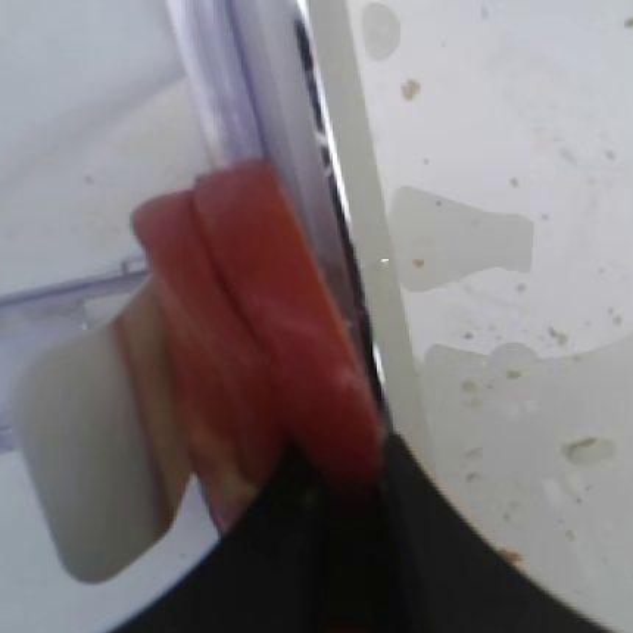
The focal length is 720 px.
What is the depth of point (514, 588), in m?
0.07
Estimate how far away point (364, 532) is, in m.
0.10
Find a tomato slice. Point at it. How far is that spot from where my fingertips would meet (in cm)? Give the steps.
Where the fingertips would meet: at (349, 485), depth ≈ 12.1 cm
Tomato slice: at (250, 231), depth ≈ 10.1 cm
Forward = object depth - fingertip depth = 10.1 - 12.1 = -2.0 cm
Right of the fingertips ≈ -1.4 cm
Down from the fingertips ≈ -4.0 cm
Straight-line distance = sqrt(forward^2 + right^2 + down^2) = sqrt((-2.0)^2 + (-1.4)^2 + (-4.0)^2) = 4.7 cm
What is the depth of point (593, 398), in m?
0.17
